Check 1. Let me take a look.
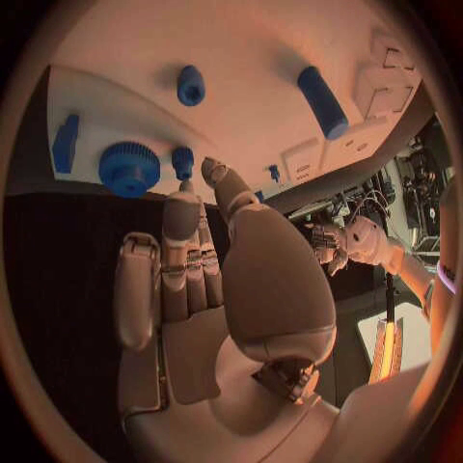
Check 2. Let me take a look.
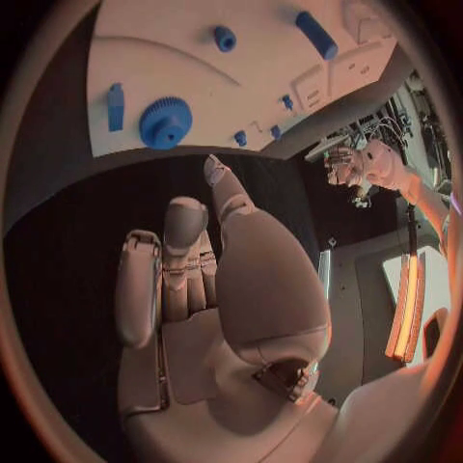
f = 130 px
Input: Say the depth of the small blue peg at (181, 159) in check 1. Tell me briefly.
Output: Close to 10.6 centimeters.
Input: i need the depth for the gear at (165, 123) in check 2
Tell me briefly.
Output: The depth is 10.5 centimeters.
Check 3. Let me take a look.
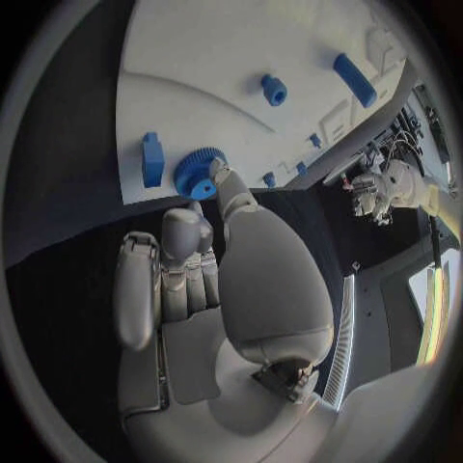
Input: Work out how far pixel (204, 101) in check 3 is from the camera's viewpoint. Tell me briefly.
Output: Pixel (204, 101) in check 3 sits about 7.1 centimeters away.
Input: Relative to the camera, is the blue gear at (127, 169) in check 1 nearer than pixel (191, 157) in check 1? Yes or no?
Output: Yes.
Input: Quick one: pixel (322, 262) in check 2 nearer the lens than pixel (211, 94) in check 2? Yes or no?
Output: No.
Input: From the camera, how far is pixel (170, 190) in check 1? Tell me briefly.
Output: Looks like 17.4 centimeters.
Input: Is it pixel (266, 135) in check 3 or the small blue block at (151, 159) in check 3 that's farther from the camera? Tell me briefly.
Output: I'd go with pixel (266, 135) in check 3.
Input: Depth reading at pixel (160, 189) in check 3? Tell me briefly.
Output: About 13.3 centimeters.
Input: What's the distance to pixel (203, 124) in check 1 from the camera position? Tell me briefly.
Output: About 8.6 centimeters from the camera.
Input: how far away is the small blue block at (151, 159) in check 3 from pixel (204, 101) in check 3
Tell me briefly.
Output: Around 4.7 centimeters.
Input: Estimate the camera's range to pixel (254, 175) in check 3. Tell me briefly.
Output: 21.2 centimeters, roughly.
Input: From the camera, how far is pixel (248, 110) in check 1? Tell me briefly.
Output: Depth: 8.1 centimeters.
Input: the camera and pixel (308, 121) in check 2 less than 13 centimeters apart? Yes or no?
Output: No.
